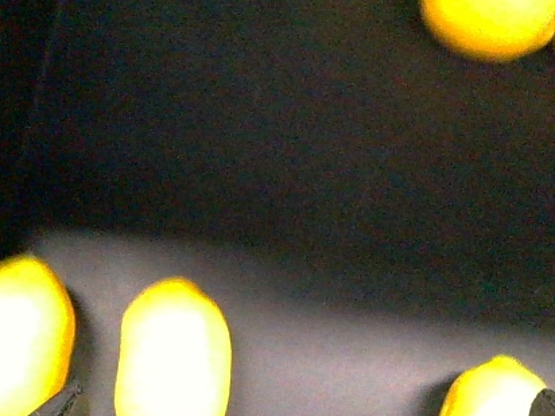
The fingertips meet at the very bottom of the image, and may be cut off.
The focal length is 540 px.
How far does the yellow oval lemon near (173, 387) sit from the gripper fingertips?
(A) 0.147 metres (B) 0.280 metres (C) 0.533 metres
(A) 0.147 metres
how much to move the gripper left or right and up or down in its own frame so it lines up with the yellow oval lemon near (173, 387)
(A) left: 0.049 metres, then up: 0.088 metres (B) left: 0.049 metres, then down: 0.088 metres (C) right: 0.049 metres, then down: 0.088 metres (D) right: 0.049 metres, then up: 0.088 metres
(B) left: 0.049 metres, then down: 0.088 metres
